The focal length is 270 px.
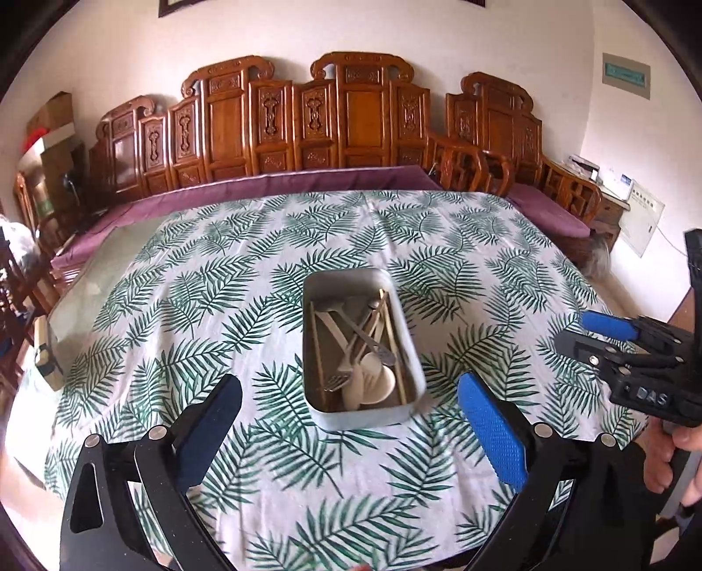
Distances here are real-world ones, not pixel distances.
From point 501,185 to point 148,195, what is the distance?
5.899ft

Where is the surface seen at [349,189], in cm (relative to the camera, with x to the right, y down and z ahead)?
(-0.6, -44.4, 103.0)

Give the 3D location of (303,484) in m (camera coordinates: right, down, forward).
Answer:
(-0.048, 0.188, 0.225)

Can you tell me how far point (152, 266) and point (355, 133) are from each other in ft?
3.70

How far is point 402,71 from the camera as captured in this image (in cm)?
99.4

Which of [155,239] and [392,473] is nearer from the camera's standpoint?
[392,473]

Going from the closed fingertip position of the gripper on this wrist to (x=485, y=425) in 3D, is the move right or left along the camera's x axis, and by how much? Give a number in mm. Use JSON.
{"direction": "right", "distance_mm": 53}

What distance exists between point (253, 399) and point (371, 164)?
1289 mm

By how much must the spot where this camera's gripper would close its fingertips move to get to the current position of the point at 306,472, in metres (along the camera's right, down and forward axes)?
(-0.045, 0.144, 0.104)

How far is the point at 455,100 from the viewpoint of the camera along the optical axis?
1.10 m

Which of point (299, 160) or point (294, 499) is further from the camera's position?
point (299, 160)

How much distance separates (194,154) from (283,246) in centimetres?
112.8

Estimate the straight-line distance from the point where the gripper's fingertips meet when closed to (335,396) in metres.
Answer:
0.18

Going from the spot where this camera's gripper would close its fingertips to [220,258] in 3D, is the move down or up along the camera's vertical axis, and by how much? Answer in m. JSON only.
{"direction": "up", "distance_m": 0.118}

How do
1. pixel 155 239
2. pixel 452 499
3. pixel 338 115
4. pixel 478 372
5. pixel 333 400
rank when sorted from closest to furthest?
pixel 452 499 < pixel 333 400 < pixel 478 372 < pixel 155 239 < pixel 338 115

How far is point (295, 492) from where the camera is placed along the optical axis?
21.7cm

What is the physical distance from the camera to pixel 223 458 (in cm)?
23.5

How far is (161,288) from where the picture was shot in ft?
1.41

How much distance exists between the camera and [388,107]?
3.643 feet

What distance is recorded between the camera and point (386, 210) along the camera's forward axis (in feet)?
2.13

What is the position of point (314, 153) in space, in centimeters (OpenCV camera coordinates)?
(-18.2, -73.2, 121.3)

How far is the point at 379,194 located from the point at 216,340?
0.58 meters

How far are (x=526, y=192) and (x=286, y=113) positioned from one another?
1.33 meters

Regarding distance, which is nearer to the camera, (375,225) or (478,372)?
(478,372)

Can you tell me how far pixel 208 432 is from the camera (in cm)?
8.1

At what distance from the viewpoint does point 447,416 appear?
0.923ft

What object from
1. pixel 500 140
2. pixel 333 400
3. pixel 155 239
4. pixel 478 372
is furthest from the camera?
pixel 500 140
